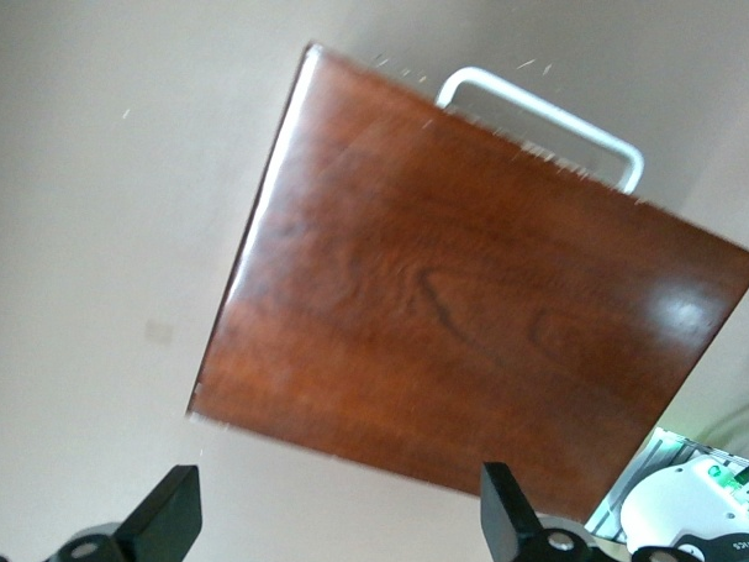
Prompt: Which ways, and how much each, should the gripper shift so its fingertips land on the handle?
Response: 10.8 cm to the right, 25.9 cm up and 33.1 cm forward in the hand's frame.

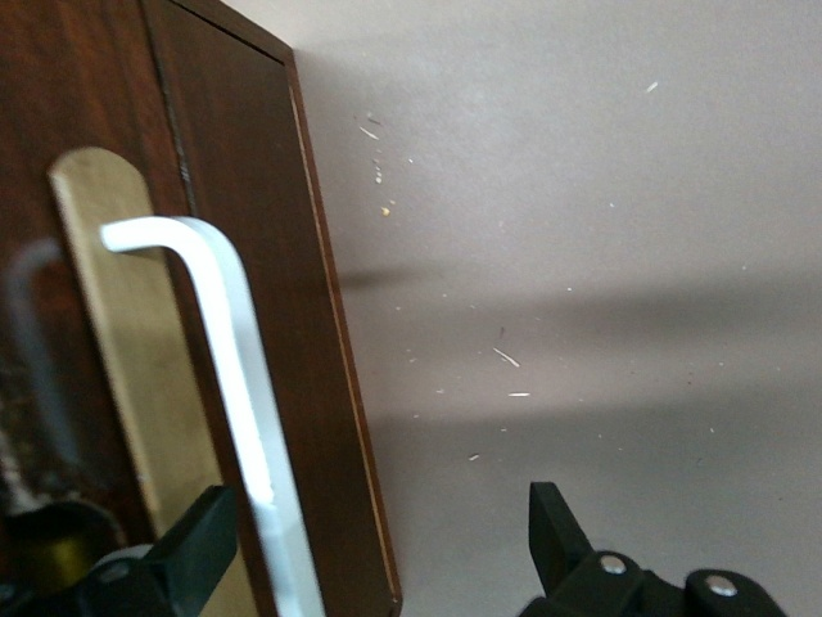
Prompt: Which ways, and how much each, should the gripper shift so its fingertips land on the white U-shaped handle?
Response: 4.2 cm to the left, 7.8 cm up and 2.9 cm back in the hand's frame.

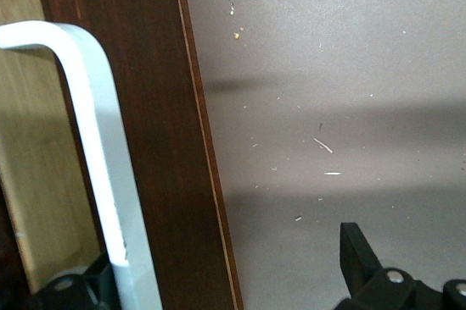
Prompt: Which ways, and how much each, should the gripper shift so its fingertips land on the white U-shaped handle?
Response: 5.0 cm to the left, 8.5 cm up and 5.0 cm back in the hand's frame.

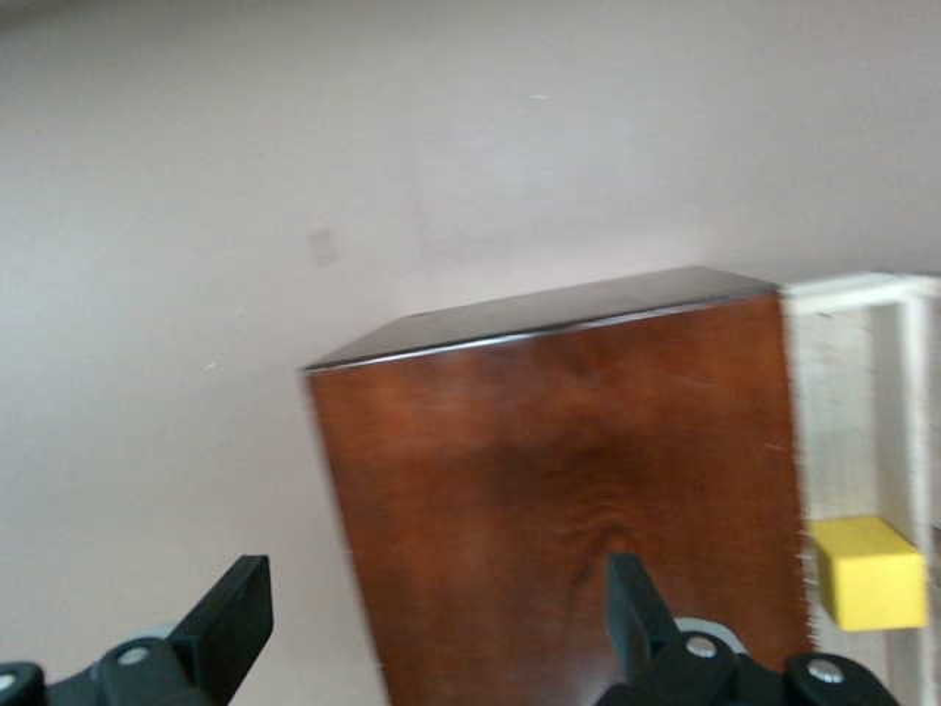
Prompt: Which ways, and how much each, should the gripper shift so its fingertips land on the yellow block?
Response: 25.9 cm to the right, 9.0 cm down and 18.1 cm forward in the hand's frame.

